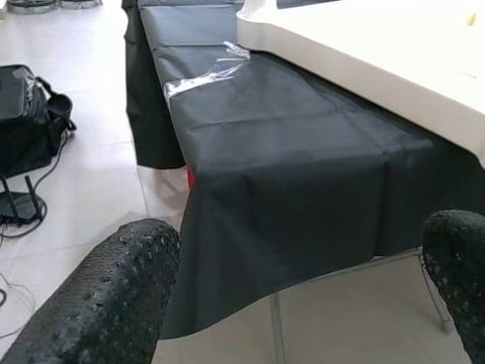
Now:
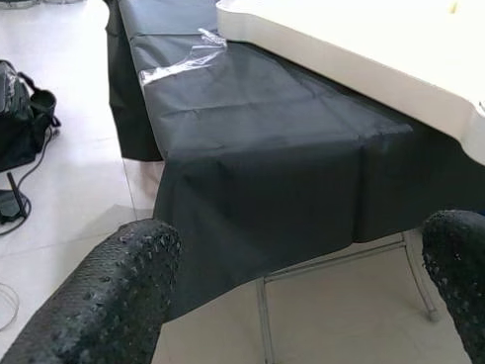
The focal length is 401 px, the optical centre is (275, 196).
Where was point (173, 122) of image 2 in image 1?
[199, 135]
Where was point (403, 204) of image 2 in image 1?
[425, 218]
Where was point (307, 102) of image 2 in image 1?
[330, 116]
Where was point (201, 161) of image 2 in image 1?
[228, 176]
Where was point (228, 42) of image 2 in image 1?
[251, 53]
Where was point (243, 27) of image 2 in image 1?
[263, 37]
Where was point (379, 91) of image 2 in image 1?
[402, 105]
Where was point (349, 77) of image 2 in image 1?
[371, 91]
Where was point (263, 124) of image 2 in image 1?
[287, 138]
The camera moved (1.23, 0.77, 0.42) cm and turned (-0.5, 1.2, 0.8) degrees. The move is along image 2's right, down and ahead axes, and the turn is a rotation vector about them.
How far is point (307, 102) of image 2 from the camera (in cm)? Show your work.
Match in image 1: (330, 116)
Lens distortion: small
Corrected for the turn = (330, 116) rotated by (0.5, -1.2, -0.8) degrees = (320, 112)
Shift in x = 320 - 307 = 13 px
Pixels from centre = 320 - 275 = 45 px
Depth = (focal length * move right - pixels from centre * move ahead) / shift = (401 * 1.23 - 45 * 0.42) / 13 = (493.23 - 18.9) / 13 = 474.33 / 13 = 36.5 cm
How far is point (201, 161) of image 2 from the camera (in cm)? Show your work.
Match in image 1: (228, 176)
Lens distortion: small
Corrected for the turn = (228, 176) rotated by (0.5, -1.2, -0.8) degrees = (219, 173)
Shift in x = 219 - 201 = 18 px
Pixels from centre = 219 - 275 = -56 px
Depth = (focal length * move right - pixels from centre * move ahead) / shift = (401 * 1.23 - (-56) * 0.42) / 18 = (493.23 - (-23.52)) / 18 = 516.75 / 18 = 28.7 cm
